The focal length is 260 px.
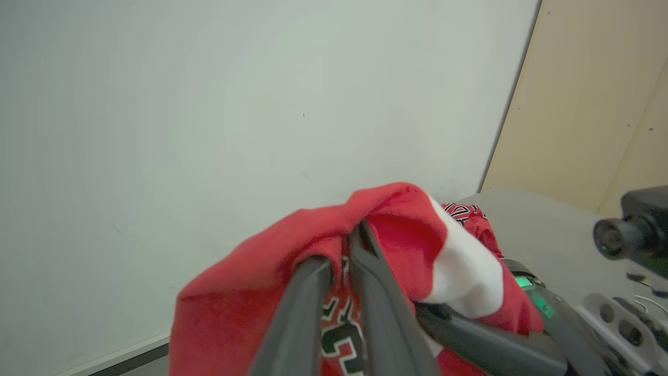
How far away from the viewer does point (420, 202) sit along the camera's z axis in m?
0.108

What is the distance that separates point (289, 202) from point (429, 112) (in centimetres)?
67.9

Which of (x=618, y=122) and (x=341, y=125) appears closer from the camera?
(x=341, y=125)

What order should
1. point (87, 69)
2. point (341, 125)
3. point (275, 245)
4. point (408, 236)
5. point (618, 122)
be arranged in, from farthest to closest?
point (618, 122), point (341, 125), point (87, 69), point (408, 236), point (275, 245)

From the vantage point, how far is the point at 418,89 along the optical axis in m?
0.905

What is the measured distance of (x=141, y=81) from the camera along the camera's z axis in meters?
0.416

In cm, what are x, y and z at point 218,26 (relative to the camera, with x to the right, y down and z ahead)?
(-21.8, -32.3, 46.1)

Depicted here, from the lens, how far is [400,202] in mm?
105

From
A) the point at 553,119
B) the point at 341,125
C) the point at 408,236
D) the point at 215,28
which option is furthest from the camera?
the point at 553,119

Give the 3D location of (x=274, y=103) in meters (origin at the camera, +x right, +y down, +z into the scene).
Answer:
(-0.140, -0.223, 0.584)

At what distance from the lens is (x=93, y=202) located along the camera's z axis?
426mm

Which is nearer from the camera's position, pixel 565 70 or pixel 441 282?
pixel 441 282

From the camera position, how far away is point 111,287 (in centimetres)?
48.7

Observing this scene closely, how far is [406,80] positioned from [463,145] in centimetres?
64.2

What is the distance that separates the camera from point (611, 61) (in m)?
1.063

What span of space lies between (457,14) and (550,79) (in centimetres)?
73.9

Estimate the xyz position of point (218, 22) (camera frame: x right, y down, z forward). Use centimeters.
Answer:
(-21.8, -33.0, 45.8)

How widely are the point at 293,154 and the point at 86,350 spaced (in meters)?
0.617

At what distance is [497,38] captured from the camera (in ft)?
3.742

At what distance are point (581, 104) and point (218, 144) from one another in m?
1.626

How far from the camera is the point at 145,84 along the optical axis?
16.56 inches

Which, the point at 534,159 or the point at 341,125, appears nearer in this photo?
the point at 341,125

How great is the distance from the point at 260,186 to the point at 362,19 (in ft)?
1.676
